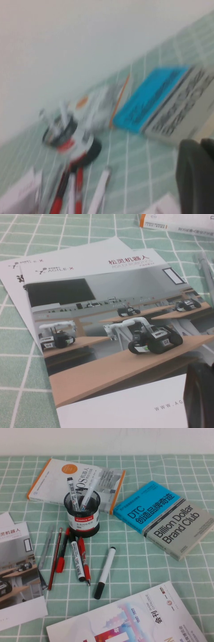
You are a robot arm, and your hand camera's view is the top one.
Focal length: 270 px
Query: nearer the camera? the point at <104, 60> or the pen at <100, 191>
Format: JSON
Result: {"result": "pen at <100, 191>"}
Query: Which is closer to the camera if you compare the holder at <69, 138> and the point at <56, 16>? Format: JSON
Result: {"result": "holder at <69, 138>"}
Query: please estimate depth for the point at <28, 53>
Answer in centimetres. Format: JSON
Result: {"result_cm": 81.9}
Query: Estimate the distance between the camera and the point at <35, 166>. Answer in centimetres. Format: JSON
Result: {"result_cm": 75.0}
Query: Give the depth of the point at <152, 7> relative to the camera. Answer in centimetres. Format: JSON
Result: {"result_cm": 68.1}
